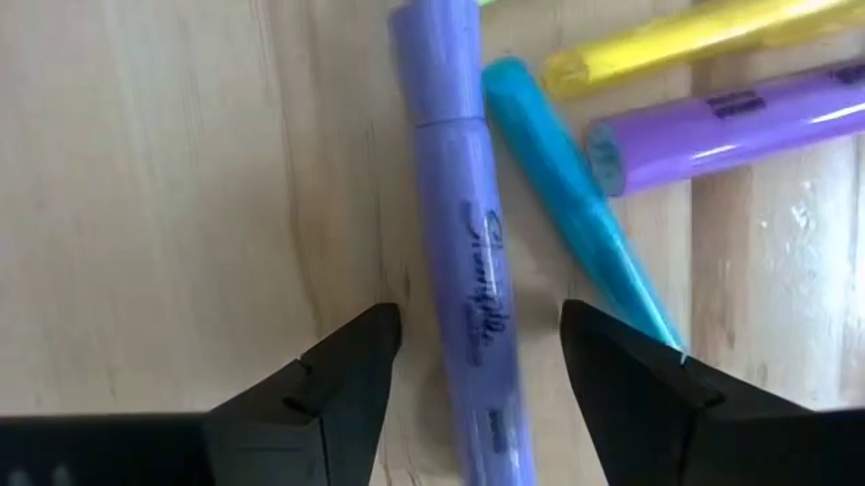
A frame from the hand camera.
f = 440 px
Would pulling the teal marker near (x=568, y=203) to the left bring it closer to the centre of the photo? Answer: yes
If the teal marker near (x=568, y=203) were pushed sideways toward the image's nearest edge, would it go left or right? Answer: right
